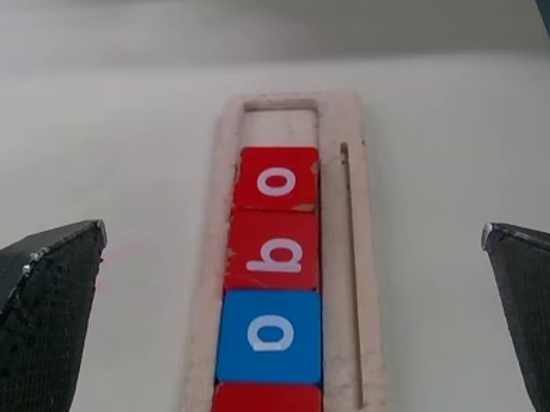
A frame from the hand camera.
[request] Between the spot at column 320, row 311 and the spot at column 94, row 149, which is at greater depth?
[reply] the spot at column 94, row 149
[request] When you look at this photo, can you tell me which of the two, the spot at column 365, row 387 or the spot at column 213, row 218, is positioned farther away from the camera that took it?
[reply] The spot at column 213, row 218 is further.
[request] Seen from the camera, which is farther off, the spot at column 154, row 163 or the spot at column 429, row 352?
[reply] The spot at column 154, row 163 is the farther one.
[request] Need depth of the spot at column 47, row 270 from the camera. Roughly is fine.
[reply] Around 8 centimeters.
